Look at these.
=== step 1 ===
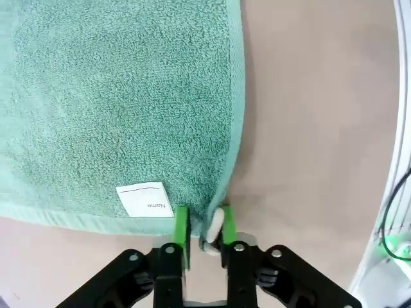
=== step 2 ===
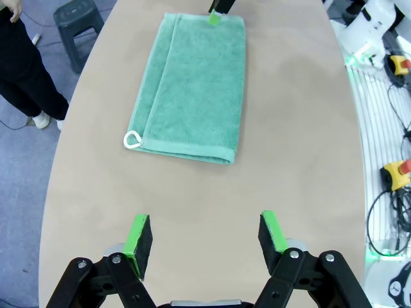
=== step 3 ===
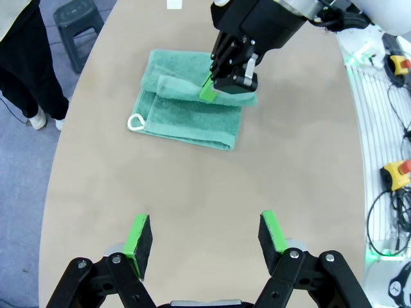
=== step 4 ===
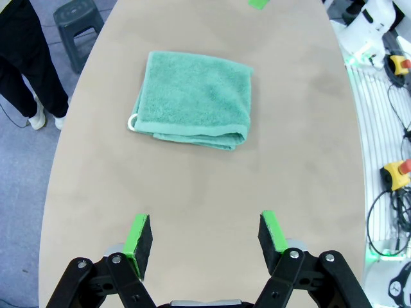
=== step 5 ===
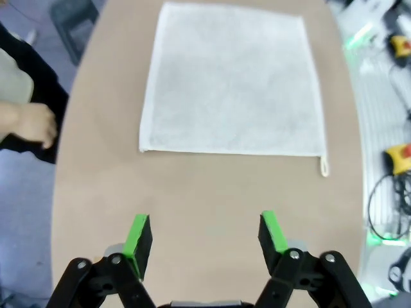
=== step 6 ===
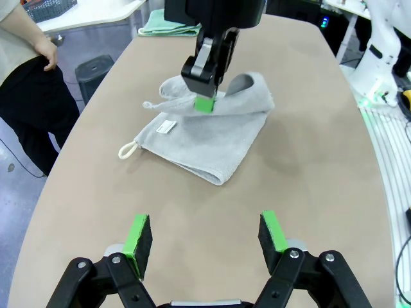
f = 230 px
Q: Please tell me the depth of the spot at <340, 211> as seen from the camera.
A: 0.314 m.
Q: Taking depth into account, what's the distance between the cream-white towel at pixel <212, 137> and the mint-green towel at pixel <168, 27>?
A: 0.424 m.
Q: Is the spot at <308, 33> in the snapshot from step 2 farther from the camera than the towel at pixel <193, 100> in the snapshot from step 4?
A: Yes.
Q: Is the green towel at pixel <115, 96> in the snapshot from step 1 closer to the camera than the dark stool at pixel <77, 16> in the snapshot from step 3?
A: Yes.
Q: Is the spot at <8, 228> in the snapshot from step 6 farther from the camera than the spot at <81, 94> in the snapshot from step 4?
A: Yes.
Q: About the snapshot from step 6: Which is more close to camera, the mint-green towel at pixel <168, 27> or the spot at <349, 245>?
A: The spot at <349, 245>.
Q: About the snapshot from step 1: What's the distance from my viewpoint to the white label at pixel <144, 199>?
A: 0.157 m.
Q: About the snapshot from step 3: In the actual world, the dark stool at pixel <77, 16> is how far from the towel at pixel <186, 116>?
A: 1.223 m.
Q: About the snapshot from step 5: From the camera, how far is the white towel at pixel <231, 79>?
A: 0.422 m.
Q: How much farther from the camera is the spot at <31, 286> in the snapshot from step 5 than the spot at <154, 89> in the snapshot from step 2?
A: 0.678 m.
